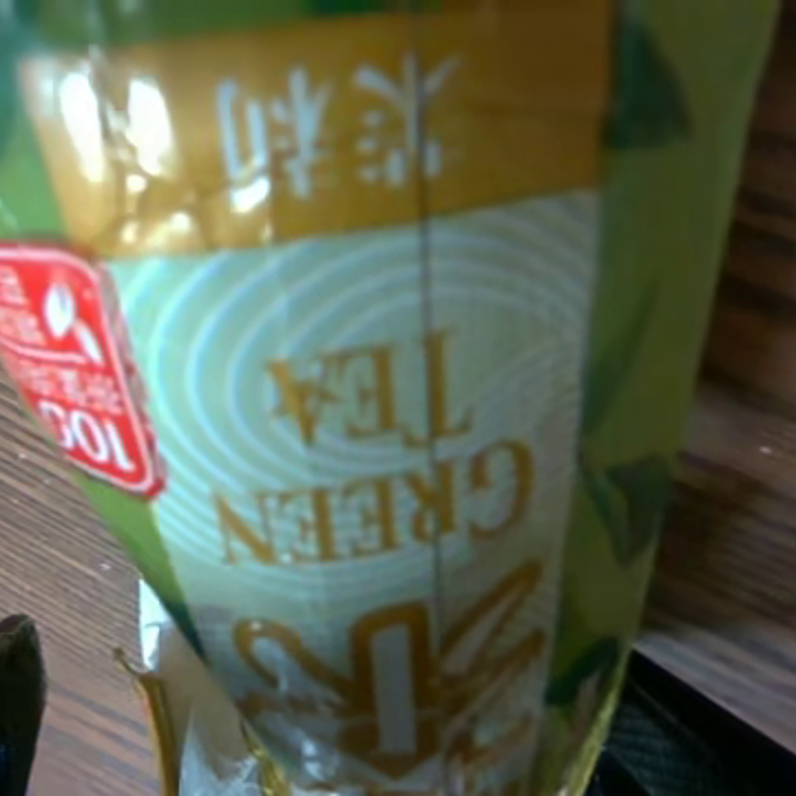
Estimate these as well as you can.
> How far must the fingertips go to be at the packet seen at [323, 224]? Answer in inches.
2.8
